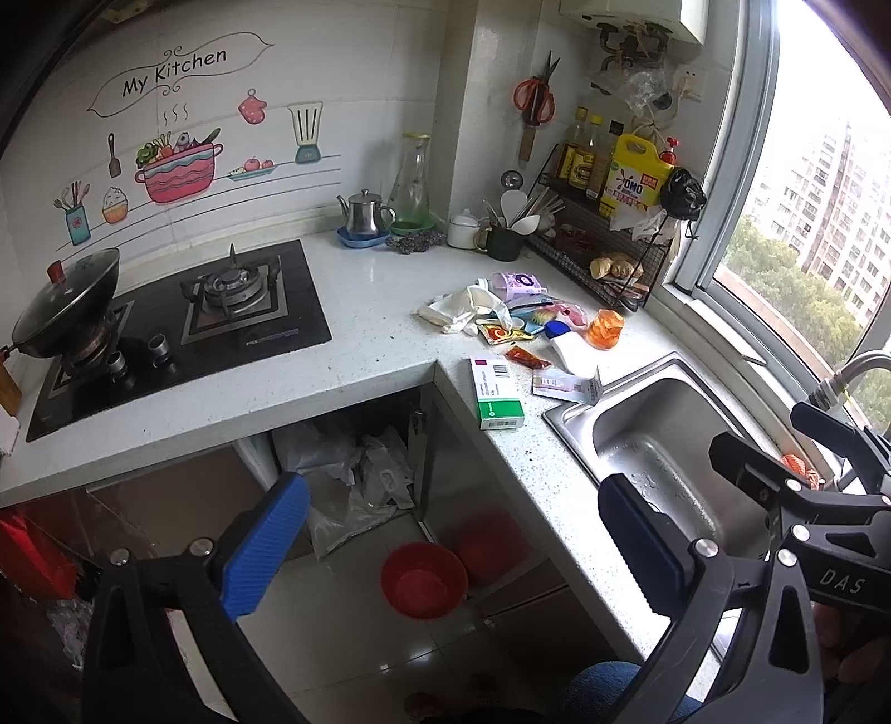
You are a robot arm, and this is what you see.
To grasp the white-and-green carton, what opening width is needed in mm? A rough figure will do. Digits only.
60
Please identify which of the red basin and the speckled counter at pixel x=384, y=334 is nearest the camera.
speckled counter
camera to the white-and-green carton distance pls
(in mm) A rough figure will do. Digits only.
441
